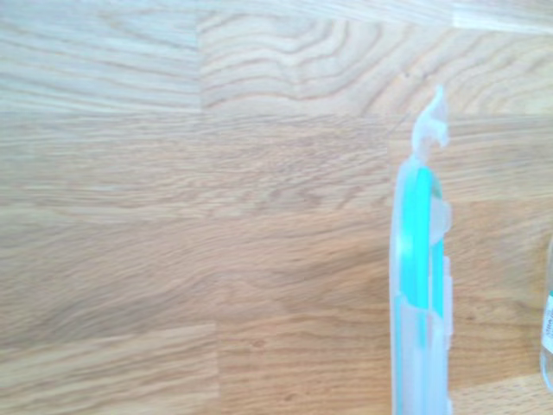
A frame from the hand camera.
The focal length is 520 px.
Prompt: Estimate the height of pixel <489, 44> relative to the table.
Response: 0.0 cm

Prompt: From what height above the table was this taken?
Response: 24.6 cm

